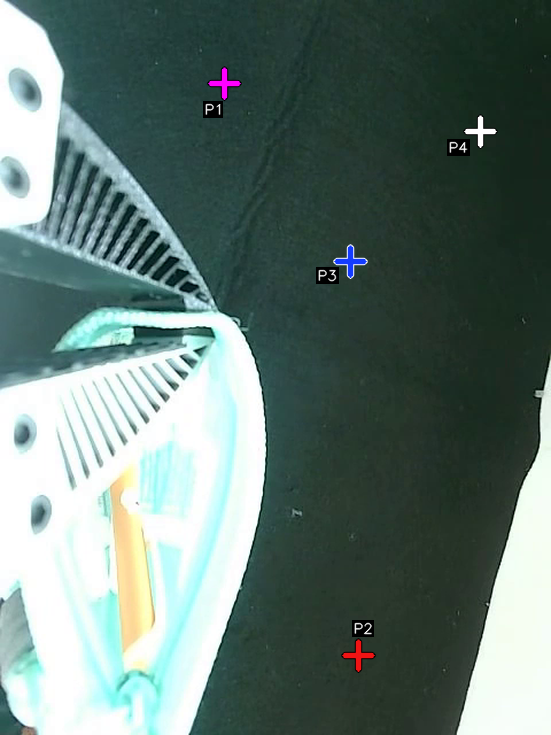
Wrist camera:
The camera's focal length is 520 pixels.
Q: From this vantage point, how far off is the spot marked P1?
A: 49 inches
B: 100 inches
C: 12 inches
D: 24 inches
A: C: 12 inches
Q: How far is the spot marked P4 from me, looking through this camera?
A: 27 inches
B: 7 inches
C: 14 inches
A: C: 14 inches
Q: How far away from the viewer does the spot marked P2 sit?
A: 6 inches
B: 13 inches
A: B: 13 inches
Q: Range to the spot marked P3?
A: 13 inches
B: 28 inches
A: A: 13 inches
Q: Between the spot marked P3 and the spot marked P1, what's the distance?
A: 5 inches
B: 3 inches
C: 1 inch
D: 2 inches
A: A: 5 inches
